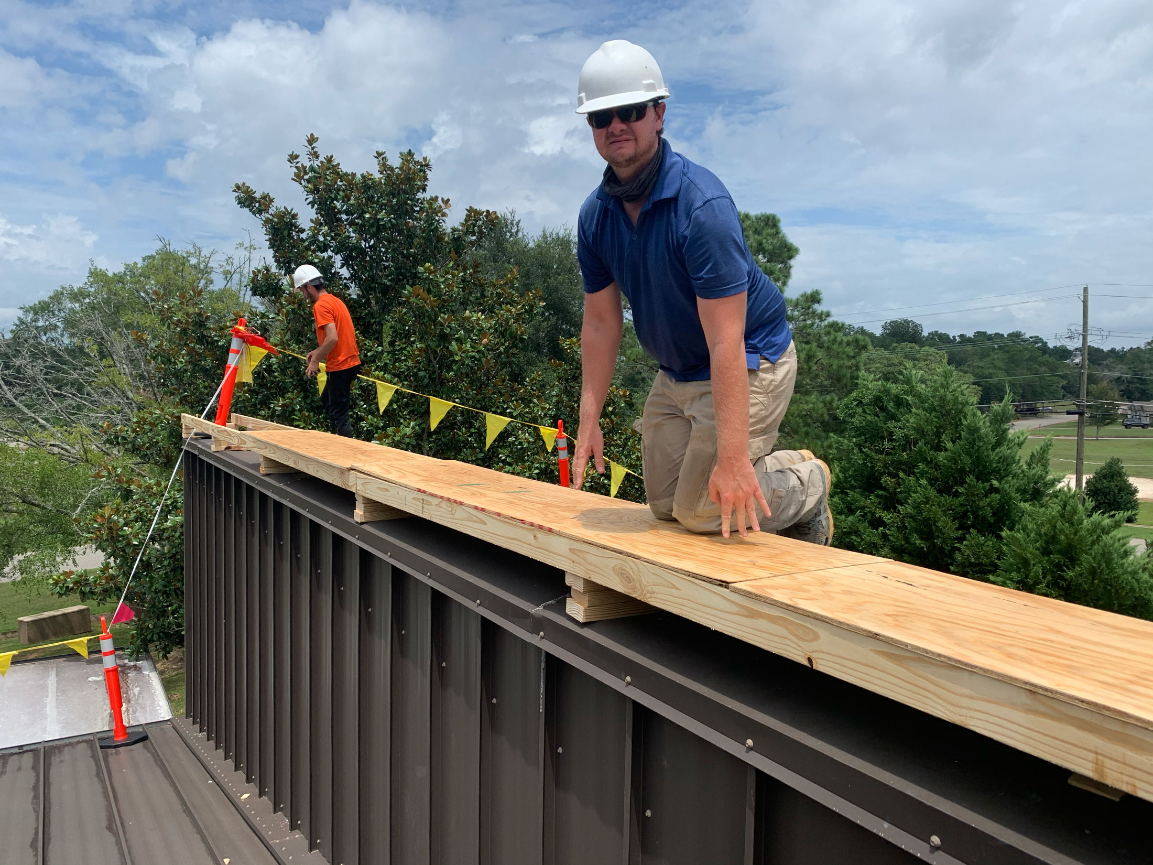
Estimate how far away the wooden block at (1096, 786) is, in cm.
117.4
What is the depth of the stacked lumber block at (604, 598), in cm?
226.0
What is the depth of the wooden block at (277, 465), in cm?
543.8
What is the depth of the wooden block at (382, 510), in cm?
385.9
